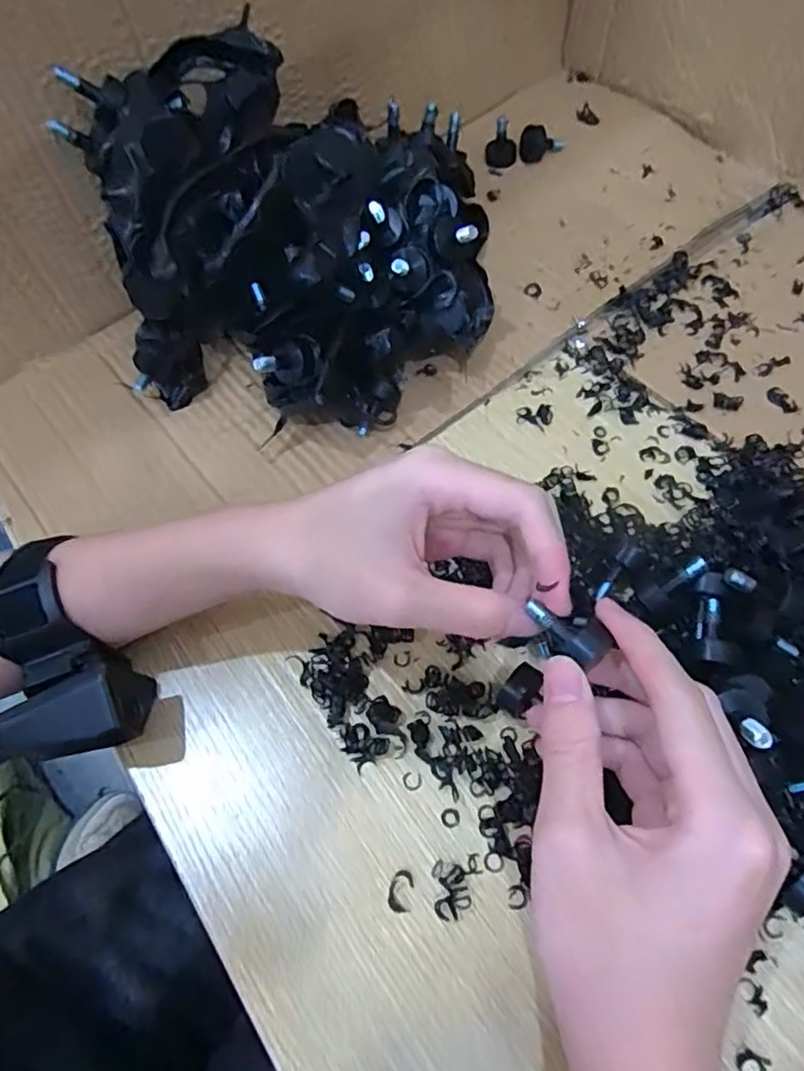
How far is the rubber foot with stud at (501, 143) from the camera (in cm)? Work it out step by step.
Edges: (500, 116), (500, 171)
Physical size ≈ 4.3 cm
Apparent size = 171 − 116 = 55 px
Focal length ≈ 630 px
Depth = focal length × physical size ÷ apparent size = 630 × 4.3 ÷ 55 = 49.3 cm
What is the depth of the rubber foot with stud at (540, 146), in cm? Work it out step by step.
Edges: (518, 144), (564, 144)
Physical size ≈ 3.6 cm
Apparent size = 564 − 518 = 46 px
Depth = focal length × physical size ÷ apparent size = 630 × 3.6 ÷ 46 = 49.3 cm
